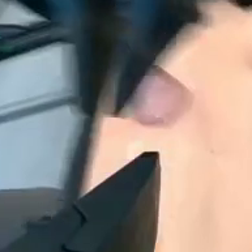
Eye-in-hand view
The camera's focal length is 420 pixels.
- Which of the spot at pixel column 80, row 217 and the blurred pink holder at pixel column 162, row 101 is at the greater distance from the camera?
= blurred pink holder at pixel column 162, row 101
- The spot at pixel column 111, row 13 is how far from the blurred pink holder at pixel column 162, row 101? (in cm) Leave out the unit.
= 24.4
- In this image, is the spot at pixel column 133, row 29 over 50 centimeters away from the camera? (Y/N)
= N
